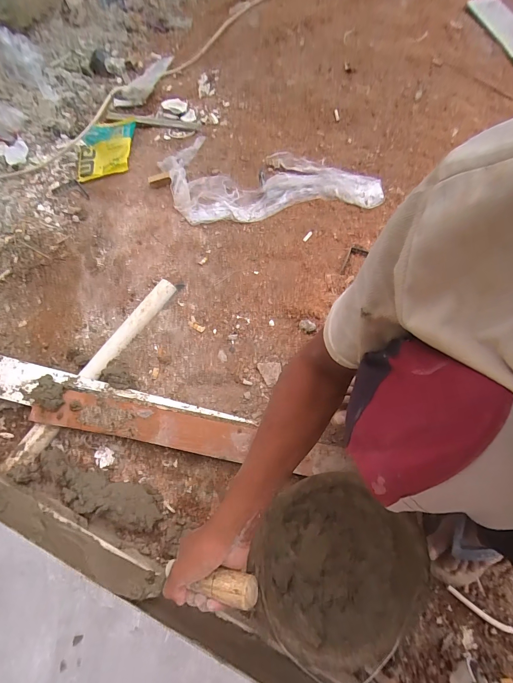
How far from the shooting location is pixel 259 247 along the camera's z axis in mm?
789

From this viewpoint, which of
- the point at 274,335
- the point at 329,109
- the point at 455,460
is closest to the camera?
the point at 455,460

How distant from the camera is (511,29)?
0.98 m

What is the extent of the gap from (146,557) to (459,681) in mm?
574

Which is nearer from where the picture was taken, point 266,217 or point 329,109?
point 266,217

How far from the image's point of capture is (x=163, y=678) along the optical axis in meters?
0.39

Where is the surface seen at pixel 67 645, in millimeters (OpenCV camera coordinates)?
(-230, 372, 400)

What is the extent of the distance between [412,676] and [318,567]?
27.6cm

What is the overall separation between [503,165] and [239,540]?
16.86 inches

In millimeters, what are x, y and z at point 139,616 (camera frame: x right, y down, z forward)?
(-146, 343, 408)

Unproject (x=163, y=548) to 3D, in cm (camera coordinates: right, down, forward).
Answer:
(-16.8, 37.4, 59.1)

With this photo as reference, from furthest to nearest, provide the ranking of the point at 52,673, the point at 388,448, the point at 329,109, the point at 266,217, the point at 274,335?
the point at 329,109, the point at 266,217, the point at 274,335, the point at 52,673, the point at 388,448

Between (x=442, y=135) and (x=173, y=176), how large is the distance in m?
0.77

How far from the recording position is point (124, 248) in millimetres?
826

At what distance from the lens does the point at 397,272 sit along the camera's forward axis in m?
0.24

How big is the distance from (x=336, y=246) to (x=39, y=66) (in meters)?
1.18

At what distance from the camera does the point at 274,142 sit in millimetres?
954

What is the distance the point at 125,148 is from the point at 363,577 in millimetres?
1154

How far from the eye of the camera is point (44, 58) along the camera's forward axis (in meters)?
1.13

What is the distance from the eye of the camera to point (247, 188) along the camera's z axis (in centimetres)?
85.9

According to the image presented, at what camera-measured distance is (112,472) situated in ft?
2.12

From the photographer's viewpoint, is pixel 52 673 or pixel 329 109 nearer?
pixel 52 673

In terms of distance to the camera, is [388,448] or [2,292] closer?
[388,448]
